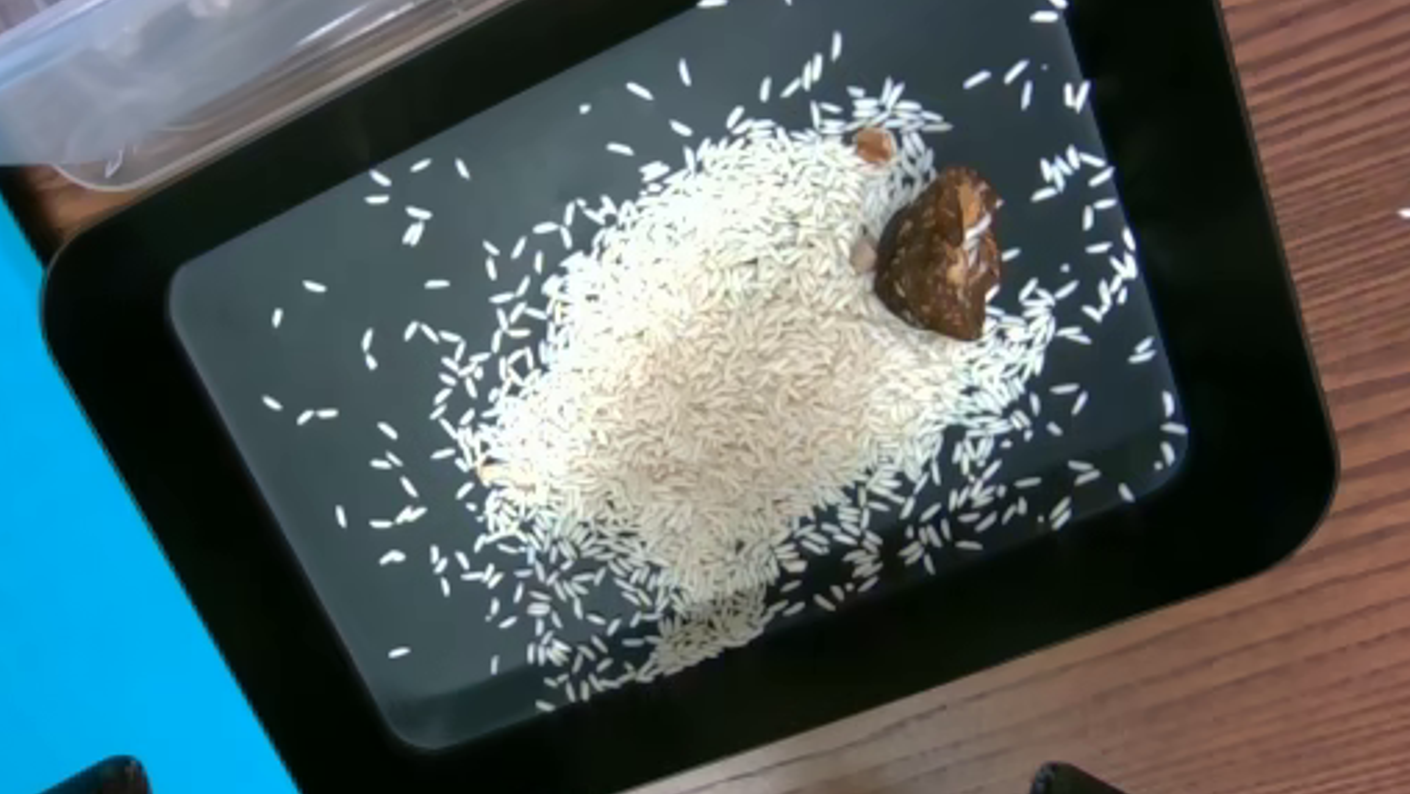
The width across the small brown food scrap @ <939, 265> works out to 2.9 cm.
